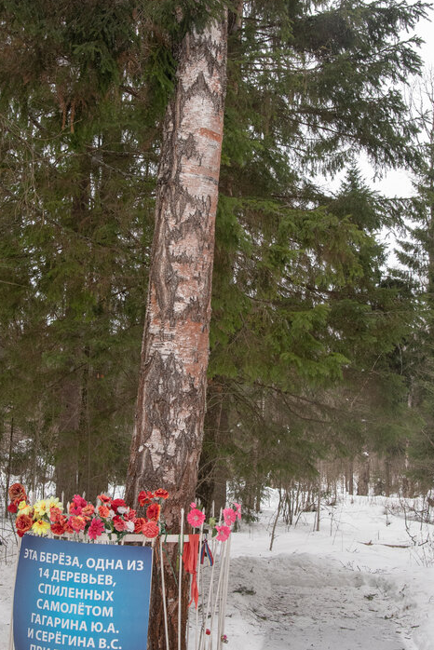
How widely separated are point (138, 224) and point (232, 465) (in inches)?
168

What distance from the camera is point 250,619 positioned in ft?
27.7

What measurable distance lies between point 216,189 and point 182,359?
1300mm

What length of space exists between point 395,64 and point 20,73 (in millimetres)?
6719

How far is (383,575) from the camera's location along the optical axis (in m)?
11.6

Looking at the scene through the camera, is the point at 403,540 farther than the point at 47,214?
Yes

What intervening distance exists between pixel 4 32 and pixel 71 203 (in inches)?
124

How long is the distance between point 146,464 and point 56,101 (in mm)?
4462

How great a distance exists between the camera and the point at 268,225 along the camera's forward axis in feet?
28.0

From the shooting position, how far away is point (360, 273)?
8.75 meters

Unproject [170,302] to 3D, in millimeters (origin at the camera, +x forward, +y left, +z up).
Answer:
(4768, 327, 165)

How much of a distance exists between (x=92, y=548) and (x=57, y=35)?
3.66 metres

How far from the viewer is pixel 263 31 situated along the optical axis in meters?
10.3

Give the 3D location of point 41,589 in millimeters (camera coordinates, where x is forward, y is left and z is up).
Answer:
(3789, 971, -1457)

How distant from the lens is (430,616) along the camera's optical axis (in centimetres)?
858

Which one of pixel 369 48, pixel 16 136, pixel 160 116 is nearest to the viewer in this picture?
pixel 16 136

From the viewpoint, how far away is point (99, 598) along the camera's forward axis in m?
3.74

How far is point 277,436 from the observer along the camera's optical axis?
1012 centimetres

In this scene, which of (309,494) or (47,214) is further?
(309,494)

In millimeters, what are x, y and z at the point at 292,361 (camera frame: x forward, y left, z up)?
(8815, -976, -466)

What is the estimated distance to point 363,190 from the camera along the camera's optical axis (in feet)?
34.5

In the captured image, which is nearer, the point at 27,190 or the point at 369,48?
the point at 27,190

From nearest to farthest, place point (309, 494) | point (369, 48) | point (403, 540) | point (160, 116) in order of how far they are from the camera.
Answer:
point (160, 116)
point (369, 48)
point (403, 540)
point (309, 494)
